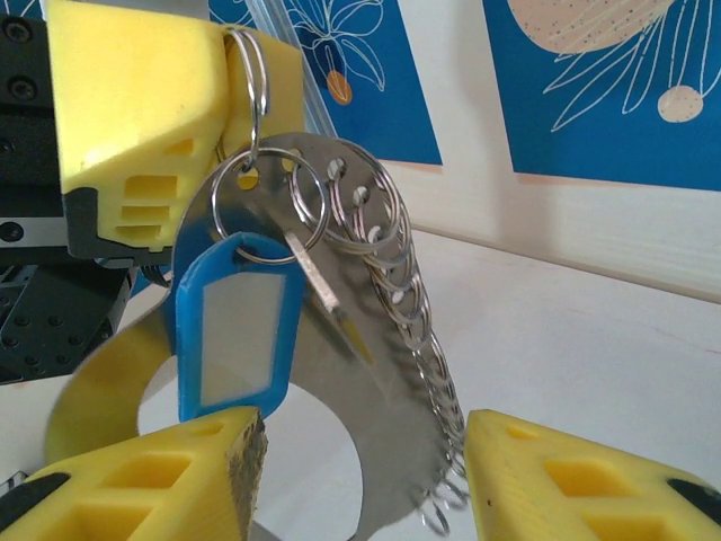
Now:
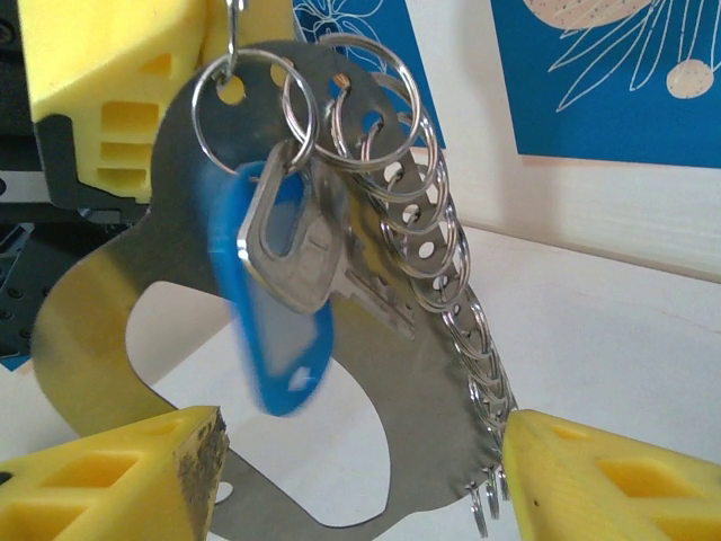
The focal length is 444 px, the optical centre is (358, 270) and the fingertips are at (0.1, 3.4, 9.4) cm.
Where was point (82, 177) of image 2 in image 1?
[102, 233]
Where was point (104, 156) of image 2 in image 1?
[123, 216]
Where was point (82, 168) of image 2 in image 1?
[102, 227]
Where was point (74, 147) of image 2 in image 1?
[97, 211]
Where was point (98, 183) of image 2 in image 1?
[116, 237]
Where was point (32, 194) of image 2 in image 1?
[47, 239]
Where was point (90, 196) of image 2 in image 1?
[107, 248]
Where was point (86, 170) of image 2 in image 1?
[105, 228]
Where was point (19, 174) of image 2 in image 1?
[36, 220]
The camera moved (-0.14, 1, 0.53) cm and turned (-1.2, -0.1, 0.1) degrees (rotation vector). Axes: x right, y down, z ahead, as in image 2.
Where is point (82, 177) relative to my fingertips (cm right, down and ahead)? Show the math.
In image 1: (102, 233)
Lens distortion: small
Without the rotation = (102, 233) rotated by (1.2, 0.1, -0.1) degrees = (102, 224)
Disparity in y = 224 − 177 = 47 px
Pixels from centre = 224 − 270 = -46 px
Depth = (focal length × move down − pixels from centre × move ahead) / disparity = (444 × 1 − (-46) × 0.53) / 47 = (444 − (-24.38)) / 47 = 468.38 / 47 = 10.0 cm
Right of the camera = (x − centre x) × depth / focal length = (82 − 358) × 10.0 / 444 = -6.2 cm
Down from the camera = (y − centre y) × depth / focal length = (177 − 270) × 10.0 / 444 = -2.1 cm
Offset = (right, down, depth) − fingertips = (-6.2, -2.1, 10.0) − (0.1, 3.4, 9.4) = (-6.3, -5.5, 0.6) cm
Is that point where the fingertips would close? no
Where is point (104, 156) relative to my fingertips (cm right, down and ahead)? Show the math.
In image 1: (123, 216)
Lens distortion: small
Without the rotation = (123, 216) rotated by (1.2, 0.1, -0.1) degrees = (123, 207)
Disparity in y = 207 − 156 = 51 px
Pixels from centre = 207 − 270 = -63 px
Depth = (focal length × move down − pixels from centre × move ahead) / disparity = (444 × 1 − (-63) × 0.53) / 51 = (444 − (-33.39)) / 51 = 477.39 / 51 = 9.4 cm
Right of the camera = (x − centre x) × depth / focal length = (104 − 358) × 9.4 / 444 = -5.4 cm
Down from the camera = (y − centre y) × depth / focal length = (156 − 270) × 9.4 / 444 = -2.4 cm
Offset = (right, down, depth) − fingertips = (-5.4, -2.4, 9.4) − (0.1, 3.4, 9.4) = (-5.5, -5.8, 0.0) cm
Is that point where the fingertips would close? no
